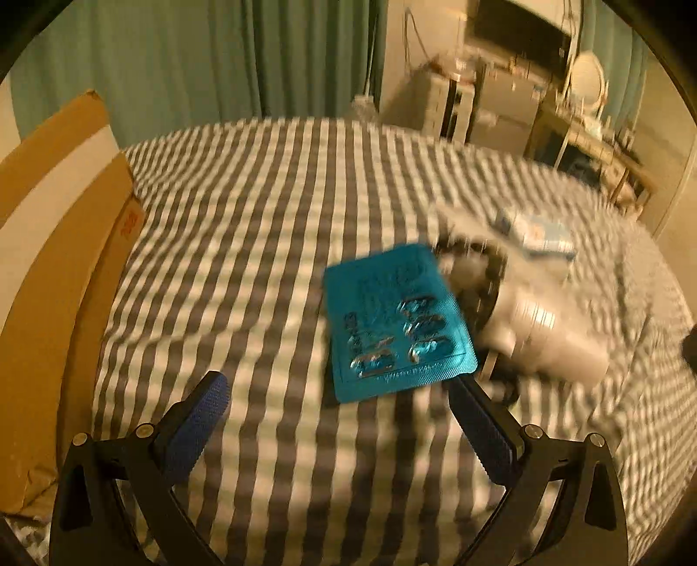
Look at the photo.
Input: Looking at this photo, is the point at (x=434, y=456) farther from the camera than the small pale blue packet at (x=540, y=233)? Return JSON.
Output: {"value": false}
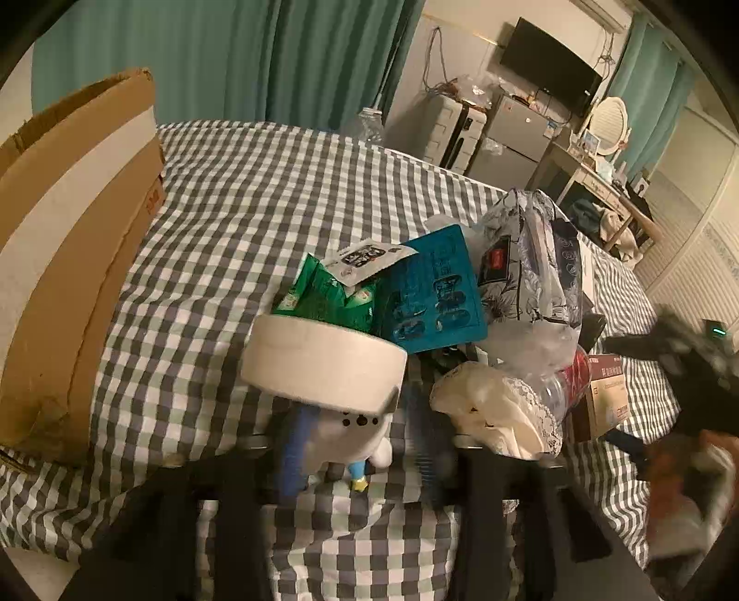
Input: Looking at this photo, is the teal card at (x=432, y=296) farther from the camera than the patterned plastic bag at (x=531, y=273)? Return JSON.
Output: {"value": true}
